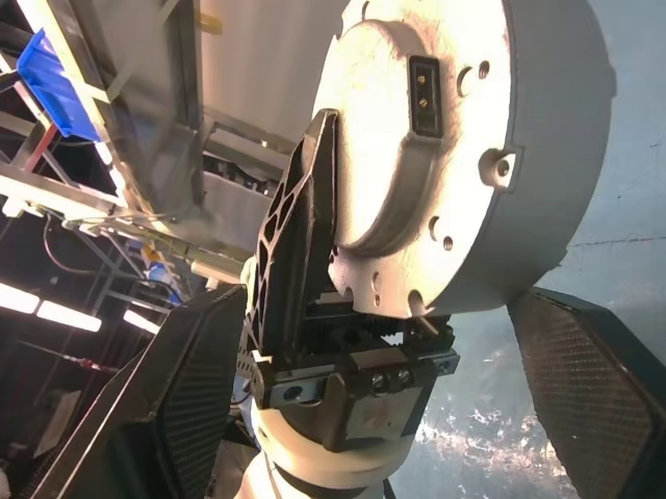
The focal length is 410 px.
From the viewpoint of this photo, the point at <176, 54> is 77.3 cm away.
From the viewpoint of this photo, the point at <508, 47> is 6.6 cm away.
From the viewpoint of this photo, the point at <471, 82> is 7.2 cm away.
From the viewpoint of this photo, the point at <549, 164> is 6.9 cm away.
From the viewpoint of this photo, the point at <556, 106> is 6.8 cm away.
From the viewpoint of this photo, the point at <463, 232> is 7.3 cm away.
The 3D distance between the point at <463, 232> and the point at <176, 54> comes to 85.4 cm.
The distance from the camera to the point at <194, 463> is 6.9 cm.
